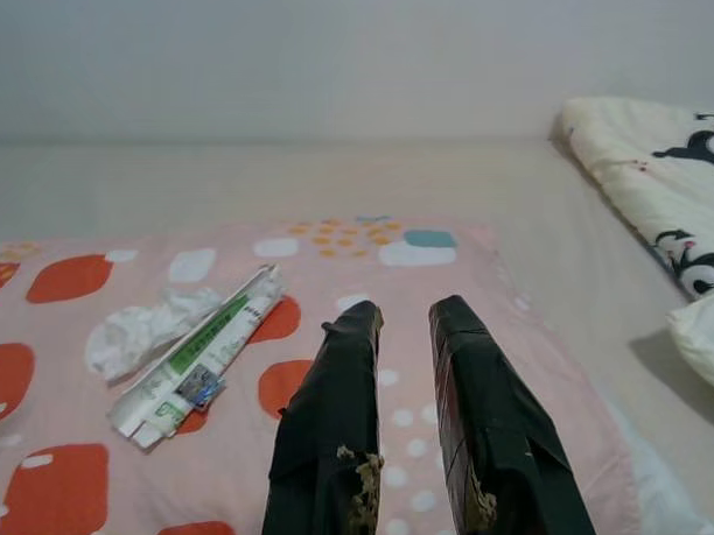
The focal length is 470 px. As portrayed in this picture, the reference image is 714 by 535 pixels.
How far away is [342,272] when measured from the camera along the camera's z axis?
1.316 feet

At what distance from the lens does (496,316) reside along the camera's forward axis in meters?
0.383

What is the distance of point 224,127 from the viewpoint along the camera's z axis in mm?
903

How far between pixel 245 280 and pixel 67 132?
74.7cm

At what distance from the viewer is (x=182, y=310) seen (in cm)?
33.2

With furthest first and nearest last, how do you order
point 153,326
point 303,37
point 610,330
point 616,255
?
point 303,37, point 616,255, point 610,330, point 153,326

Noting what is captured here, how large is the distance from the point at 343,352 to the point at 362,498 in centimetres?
2.2

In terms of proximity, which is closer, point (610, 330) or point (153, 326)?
point (153, 326)

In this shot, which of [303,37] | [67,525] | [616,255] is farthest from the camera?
[303,37]

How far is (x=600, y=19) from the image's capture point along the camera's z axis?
32.45 inches

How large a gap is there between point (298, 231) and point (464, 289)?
0.544 feet

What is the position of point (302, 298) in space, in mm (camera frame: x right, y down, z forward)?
(-43, 24, 374)

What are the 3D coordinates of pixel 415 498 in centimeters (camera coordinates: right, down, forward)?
(3.7, 14.4, 29.4)

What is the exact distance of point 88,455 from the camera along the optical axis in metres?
0.284

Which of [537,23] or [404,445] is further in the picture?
[537,23]

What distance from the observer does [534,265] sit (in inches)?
25.95

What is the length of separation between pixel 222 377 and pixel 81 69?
2.586ft

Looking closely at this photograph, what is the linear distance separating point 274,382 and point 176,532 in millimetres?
103

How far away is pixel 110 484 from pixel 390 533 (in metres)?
0.171

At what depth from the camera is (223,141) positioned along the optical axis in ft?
3.019

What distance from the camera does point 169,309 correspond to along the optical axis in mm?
335

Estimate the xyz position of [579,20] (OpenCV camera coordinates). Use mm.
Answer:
(395, -440, 823)

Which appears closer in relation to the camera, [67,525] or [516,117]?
[67,525]
